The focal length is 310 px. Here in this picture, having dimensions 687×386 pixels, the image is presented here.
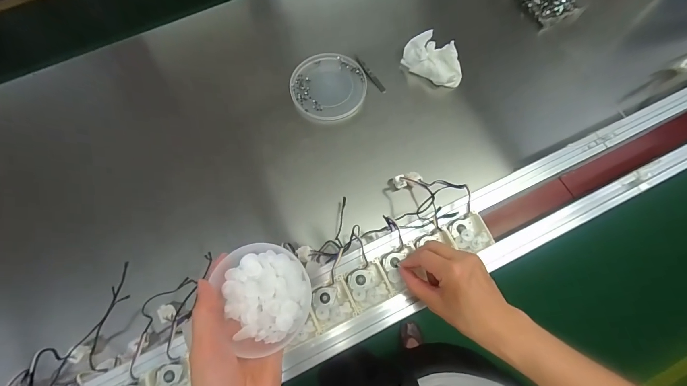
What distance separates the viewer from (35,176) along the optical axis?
764 millimetres

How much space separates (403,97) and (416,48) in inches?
4.11

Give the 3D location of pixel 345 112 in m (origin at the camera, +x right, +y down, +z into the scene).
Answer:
(0.004, -0.170, 0.655)

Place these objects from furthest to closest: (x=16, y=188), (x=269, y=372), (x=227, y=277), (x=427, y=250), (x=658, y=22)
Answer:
(x=658, y=22), (x=16, y=188), (x=427, y=250), (x=227, y=277), (x=269, y=372)

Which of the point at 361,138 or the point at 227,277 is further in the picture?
the point at 361,138

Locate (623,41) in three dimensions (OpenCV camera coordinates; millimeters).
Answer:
(846, -458, 937)

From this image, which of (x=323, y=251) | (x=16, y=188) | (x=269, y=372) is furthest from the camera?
(x=16, y=188)

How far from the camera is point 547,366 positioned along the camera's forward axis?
0.296 m

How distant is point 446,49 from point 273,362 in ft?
2.148

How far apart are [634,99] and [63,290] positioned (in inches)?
57.81

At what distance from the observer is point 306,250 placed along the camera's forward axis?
20.88 inches

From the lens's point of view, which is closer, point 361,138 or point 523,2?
point 361,138

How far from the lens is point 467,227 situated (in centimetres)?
42.1

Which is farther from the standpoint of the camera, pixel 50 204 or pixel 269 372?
pixel 50 204

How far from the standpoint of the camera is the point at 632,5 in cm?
87.8

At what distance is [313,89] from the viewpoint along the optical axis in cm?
66.3

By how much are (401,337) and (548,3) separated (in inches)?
43.32

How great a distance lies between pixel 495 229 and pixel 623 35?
0.845m

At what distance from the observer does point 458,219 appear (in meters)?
0.423

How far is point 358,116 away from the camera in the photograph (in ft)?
2.156

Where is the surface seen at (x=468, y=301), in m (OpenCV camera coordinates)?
(0.127, 0.110, 0.315)

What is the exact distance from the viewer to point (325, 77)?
67.3 centimetres

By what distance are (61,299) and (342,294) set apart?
31.83 inches
